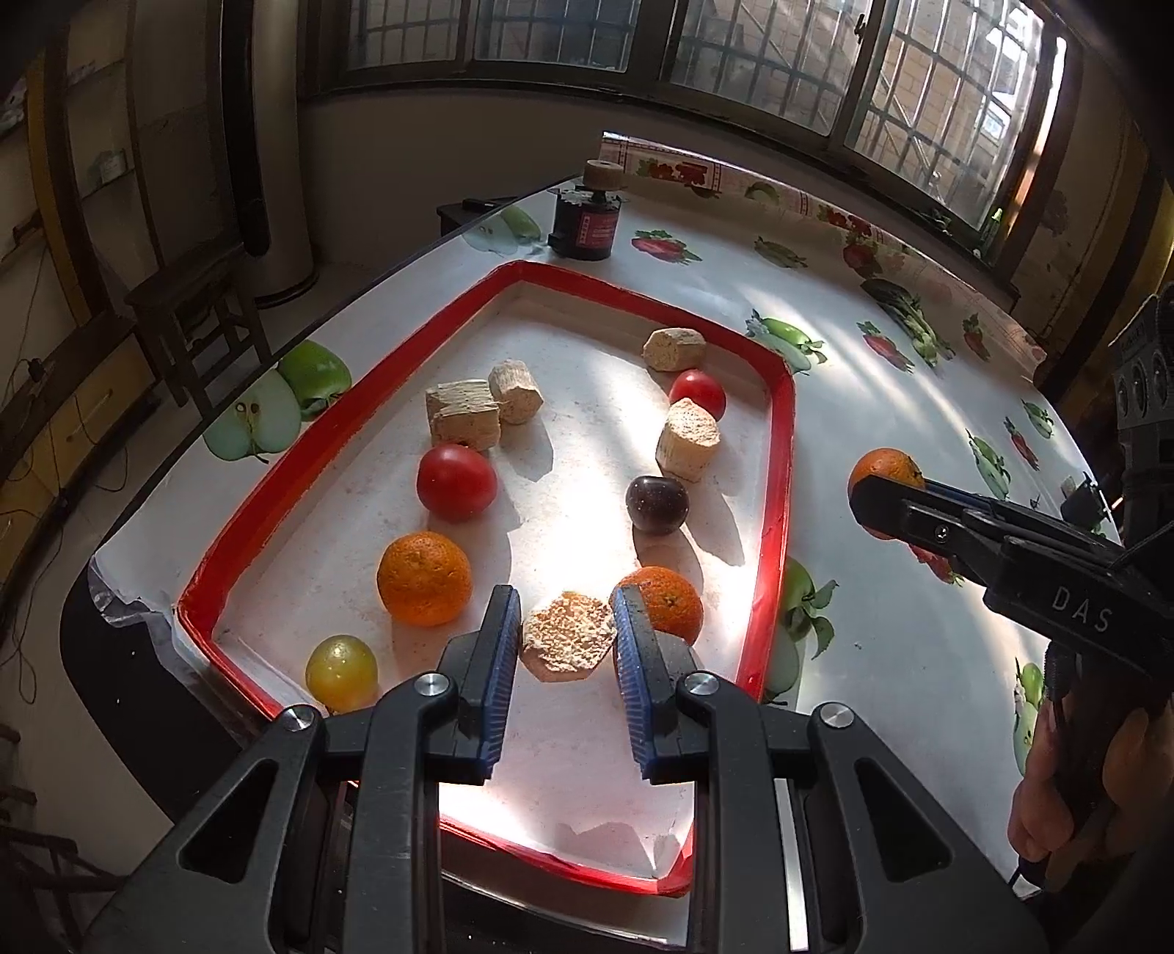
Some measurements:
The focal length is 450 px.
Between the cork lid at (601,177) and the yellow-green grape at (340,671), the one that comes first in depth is the yellow-green grape.
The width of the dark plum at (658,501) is 28 mm.
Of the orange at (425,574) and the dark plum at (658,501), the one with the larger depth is the dark plum.
